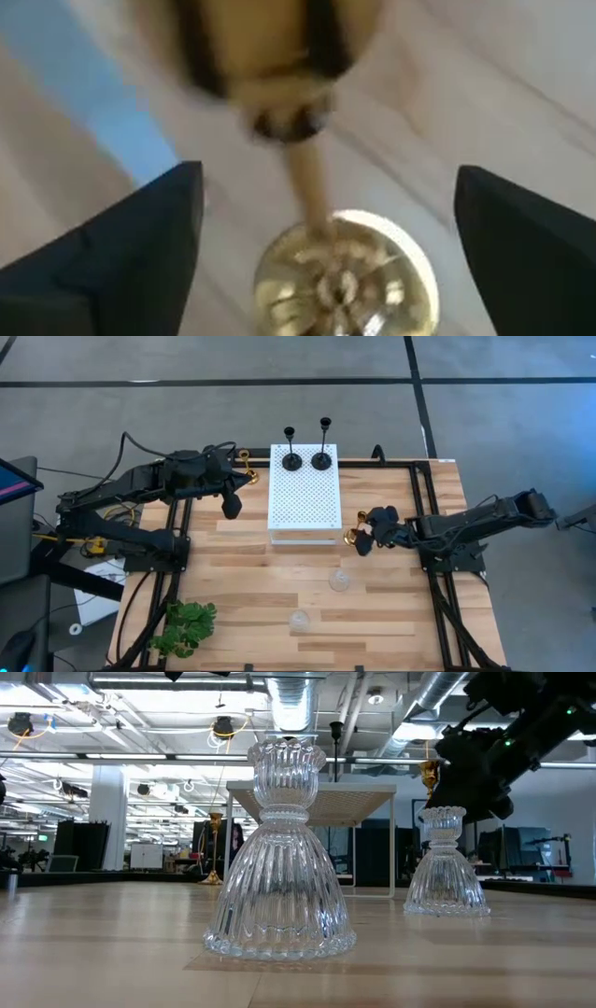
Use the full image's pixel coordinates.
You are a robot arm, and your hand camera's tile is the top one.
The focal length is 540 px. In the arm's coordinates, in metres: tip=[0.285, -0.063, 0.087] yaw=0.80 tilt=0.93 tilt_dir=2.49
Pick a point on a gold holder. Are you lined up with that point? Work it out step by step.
Gold holder: pixel (320, 264)
Spot straight below the gripper: (352, 286)
Gap right in the image ≈ -0.011 m
Gap up in the image ≈ 0.009 m
Image right, in the arm's axes = (cos(yaw), sin(yaw)) = (cos(0.80), sin(0.80)) = (0.697, 0.717)
Image up, in the arm's axes = (-sin(yaw), cos(yaw)) = (-0.717, 0.697)
Move = gap right * image right + gap up * image up = -0.011 * (0.697, 0.717) + 0.009 * (-0.717, 0.697) = (-0.014, -0.002) m
Target = tip + move = (0.285, -0.063) + (-0.014, -0.002) = (0.271, -0.065) m
Length of the move = sqrt((-0.014)^2 + (-0.002)^2) = 0.014 m
Lined up (within 0.02 m)? 0.014 < 0.02, so yes
